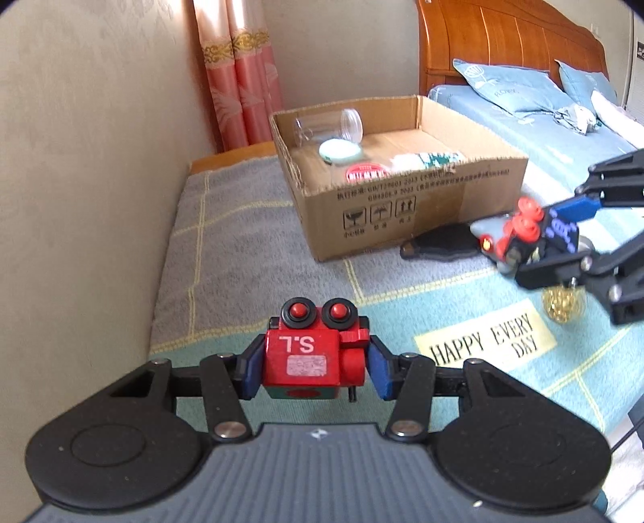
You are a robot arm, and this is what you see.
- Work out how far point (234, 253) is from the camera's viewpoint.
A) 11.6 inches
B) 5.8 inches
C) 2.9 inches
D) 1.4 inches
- A
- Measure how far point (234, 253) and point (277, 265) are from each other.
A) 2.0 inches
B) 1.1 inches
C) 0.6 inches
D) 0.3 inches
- A
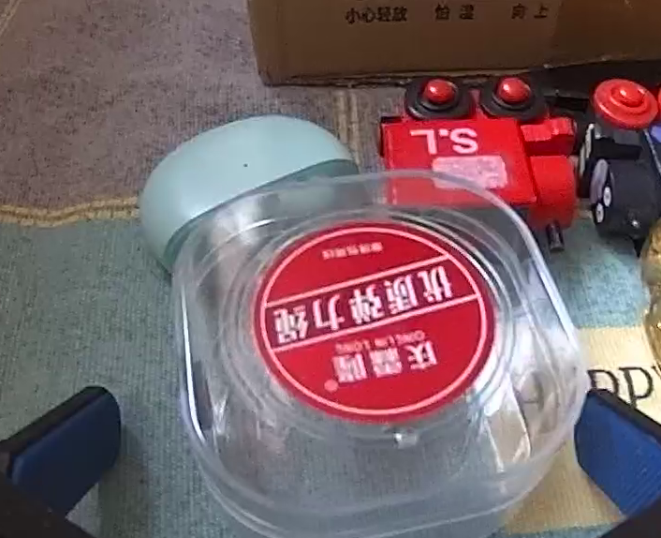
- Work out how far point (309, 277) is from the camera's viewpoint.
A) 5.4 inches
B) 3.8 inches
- A
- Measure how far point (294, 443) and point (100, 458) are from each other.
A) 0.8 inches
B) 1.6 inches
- B
